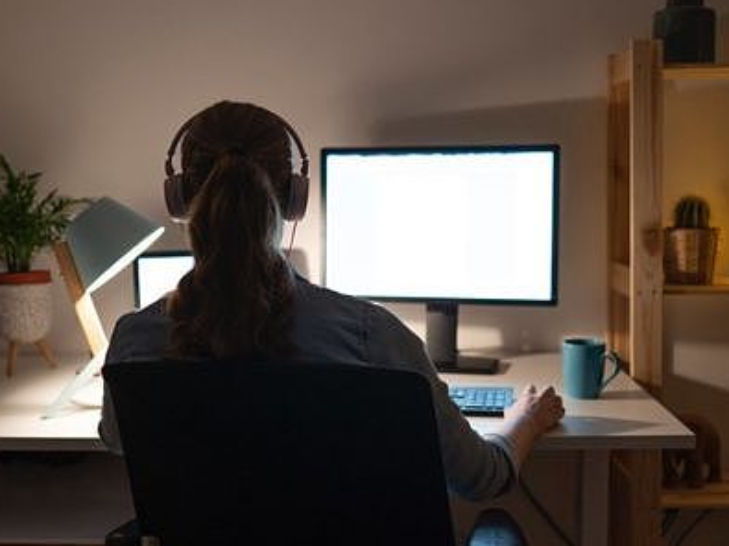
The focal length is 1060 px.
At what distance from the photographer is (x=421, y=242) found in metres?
2.29

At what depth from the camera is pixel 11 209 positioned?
2.28 m

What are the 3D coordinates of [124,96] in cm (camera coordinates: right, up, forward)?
(-57, 41, 250)

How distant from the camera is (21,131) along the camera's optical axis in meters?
2.52

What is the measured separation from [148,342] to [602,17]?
147 centimetres

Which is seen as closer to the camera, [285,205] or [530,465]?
[285,205]

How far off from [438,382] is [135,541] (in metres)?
0.50

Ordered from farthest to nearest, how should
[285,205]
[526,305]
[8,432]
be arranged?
[526,305] → [8,432] → [285,205]

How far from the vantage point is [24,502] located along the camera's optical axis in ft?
6.70

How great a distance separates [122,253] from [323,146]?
2.05ft

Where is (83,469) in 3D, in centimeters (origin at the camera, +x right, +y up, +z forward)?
(-60, -42, 225)

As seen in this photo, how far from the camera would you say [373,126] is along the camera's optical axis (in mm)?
2470

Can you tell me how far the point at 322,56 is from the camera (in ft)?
8.09

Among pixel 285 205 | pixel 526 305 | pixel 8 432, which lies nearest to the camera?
pixel 285 205

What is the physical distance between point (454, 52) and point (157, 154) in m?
0.73

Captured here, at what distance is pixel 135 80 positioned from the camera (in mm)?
2497

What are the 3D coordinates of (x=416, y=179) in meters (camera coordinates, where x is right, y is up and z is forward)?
(0.11, 0.20, 2.27)

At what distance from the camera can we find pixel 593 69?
242cm

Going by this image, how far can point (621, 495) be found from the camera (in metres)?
2.42

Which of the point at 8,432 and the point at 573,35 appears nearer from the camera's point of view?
the point at 8,432

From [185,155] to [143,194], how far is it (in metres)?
1.15

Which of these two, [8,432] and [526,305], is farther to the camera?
[526,305]

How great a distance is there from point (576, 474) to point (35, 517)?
125 centimetres
